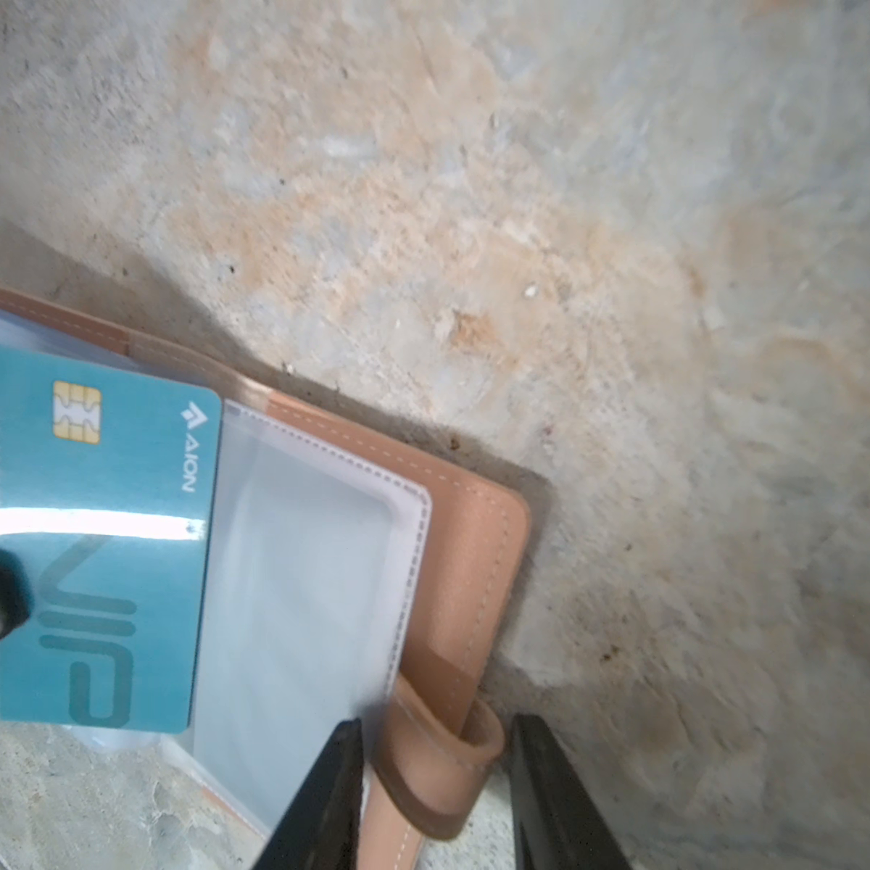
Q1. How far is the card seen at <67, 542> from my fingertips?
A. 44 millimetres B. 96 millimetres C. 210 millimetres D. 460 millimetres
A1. B

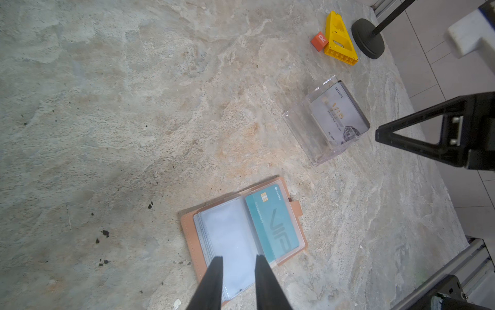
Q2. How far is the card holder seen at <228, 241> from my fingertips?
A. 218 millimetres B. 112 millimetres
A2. B

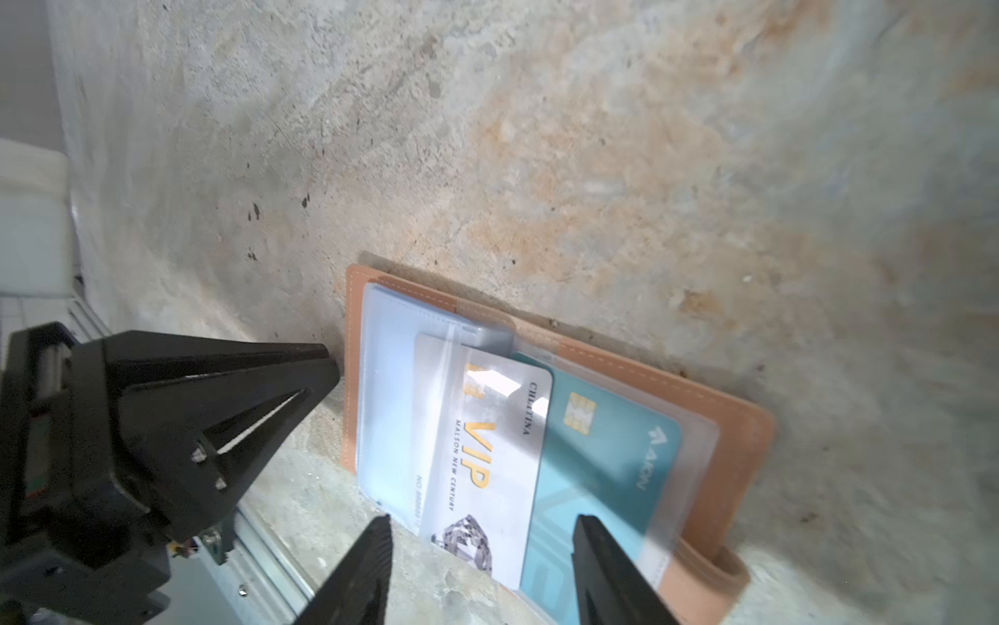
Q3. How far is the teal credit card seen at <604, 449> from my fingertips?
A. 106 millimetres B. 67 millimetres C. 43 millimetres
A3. C

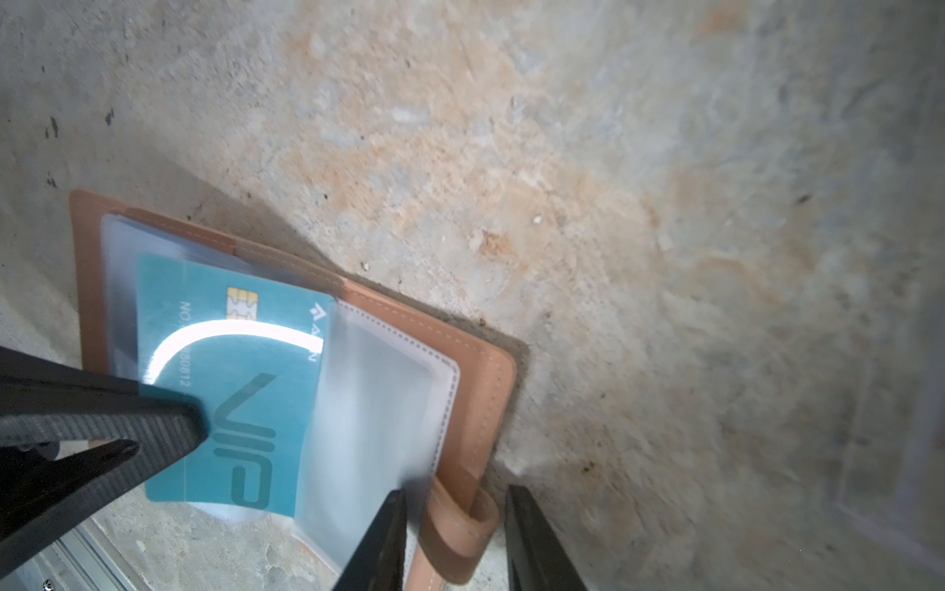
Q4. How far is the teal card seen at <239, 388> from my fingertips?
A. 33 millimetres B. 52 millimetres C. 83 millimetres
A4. C

